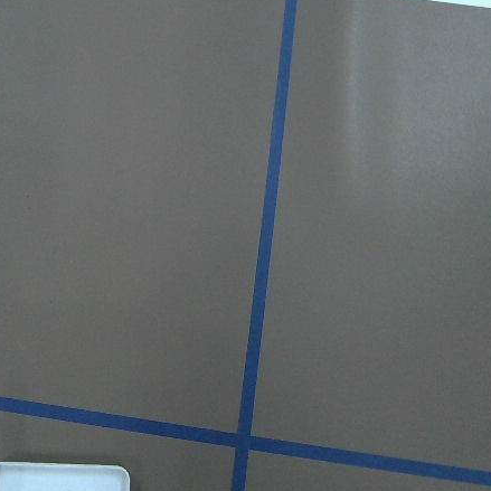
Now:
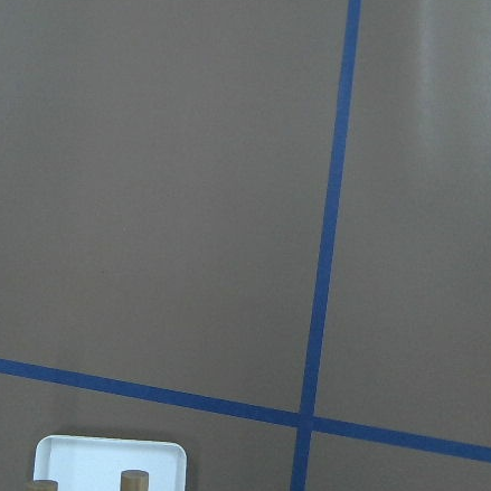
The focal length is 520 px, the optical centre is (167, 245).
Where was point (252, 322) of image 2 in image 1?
[192, 348]
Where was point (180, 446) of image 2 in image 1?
[124, 469]
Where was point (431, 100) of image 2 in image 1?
[356, 136]
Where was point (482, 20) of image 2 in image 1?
[402, 62]
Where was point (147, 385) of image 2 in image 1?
[92, 410]
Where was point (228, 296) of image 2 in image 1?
[170, 324]
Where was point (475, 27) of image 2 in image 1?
[396, 69]
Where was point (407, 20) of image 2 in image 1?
[334, 63]
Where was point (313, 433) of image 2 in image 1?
[250, 452]
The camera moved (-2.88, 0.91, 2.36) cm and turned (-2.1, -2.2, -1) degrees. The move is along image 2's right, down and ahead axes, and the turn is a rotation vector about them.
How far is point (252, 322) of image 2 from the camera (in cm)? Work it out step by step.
Same point in image 1: (192, 348)
Lens distortion: small
Without the rotation = (192, 348) rotated by (2.1, 2.2, 1) degrees = (210, 329)
Parallax in x = 210 - 252 = -42 px
Pixels from centre = 210 - 167 = 43 px
Depth = (focal length × move right - pixels from centre × move ahead) / parallax = (520 × (-2.88) - 43 × 2.36) / (-42) = (-1497.6 - 101.48) / (-42) = -1599.08 / (-42) = 38.1 cm
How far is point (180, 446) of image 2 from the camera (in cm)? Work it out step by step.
Same point in image 1: (124, 469)
Lens distortion: small
Without the rotation = (124, 469) rotated by (2.1, 2.2, 1) degrees = (141, 446)
Parallax in x = 141 - 180 = -39 px
Pixels from centre = 141 - 167 = -26 px
Depth = (focal length × move right - pixels from centre × move ahead) / parallax = (520 × (-2.88) - (-26) × 2.36) / (-39) = (-1497.6 - (-61.36)) / (-39) = -1436.24 / (-39) = 36.8 cm
